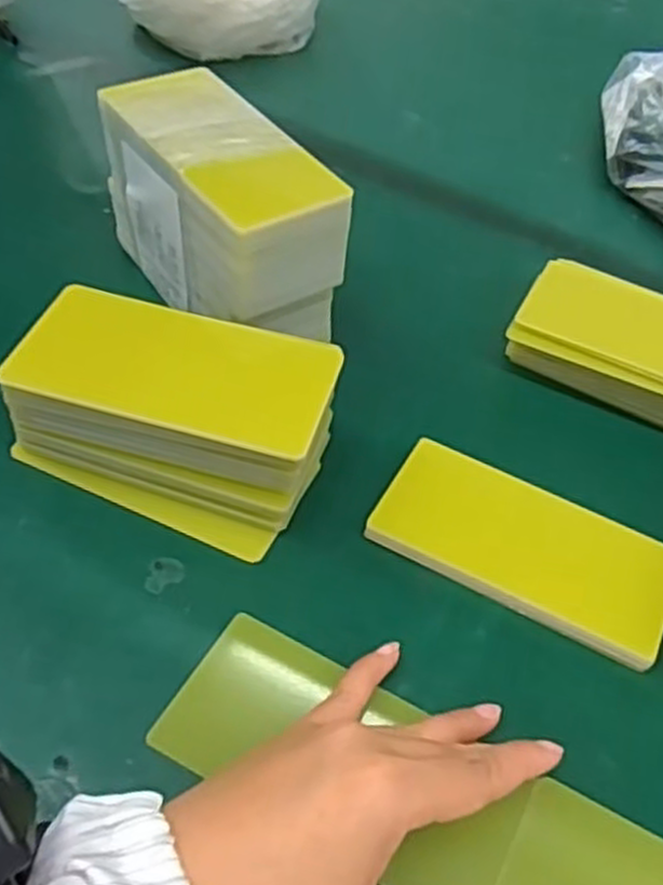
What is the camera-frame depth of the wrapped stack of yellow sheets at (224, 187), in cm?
46.2
